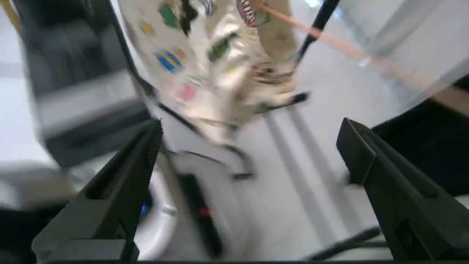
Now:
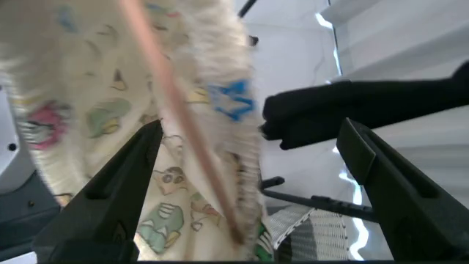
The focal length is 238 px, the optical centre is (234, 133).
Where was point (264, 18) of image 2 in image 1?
[308, 74]
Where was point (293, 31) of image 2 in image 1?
[340, 77]
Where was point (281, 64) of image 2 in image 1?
[339, 108]
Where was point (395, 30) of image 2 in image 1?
[450, 42]
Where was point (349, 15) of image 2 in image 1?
[391, 46]
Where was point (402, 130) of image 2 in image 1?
out of view
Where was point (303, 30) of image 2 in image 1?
[349, 73]
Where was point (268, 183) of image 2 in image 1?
[368, 235]
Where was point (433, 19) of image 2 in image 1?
out of view
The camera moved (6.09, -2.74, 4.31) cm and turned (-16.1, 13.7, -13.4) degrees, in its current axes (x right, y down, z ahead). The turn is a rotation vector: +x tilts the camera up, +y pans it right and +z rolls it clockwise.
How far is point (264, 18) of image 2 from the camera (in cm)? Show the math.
Match in image 1: (308, 74)
Lens distortion: small
Corrected for the turn = (308, 74) rotated by (16.1, -13.7, 13.4) degrees = (274, 16)
Disparity in x = 274 − 264 = 10 px
Pixels from centre = 274 − 234 = 40 px
Depth = (focal length × move right − pixels from centre × move ahead) ÷ disparity = (238 × 6.09 − 40 × 4.31) ÷ 10 = (1449.42 − 172.4) ÷ 10 = 1277.02 ÷ 10 = 127.7 cm
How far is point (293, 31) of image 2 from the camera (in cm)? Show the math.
Match in image 1: (340, 77)
Lens distortion: small
Corrected for the turn = (340, 77) rotated by (16.1, -13.7, 13.4) degrees = (302, 29)
Disparity in x = 302 − 293 = 9 px, too small to triangulate
Depth by eye ≈ 135.2 cm
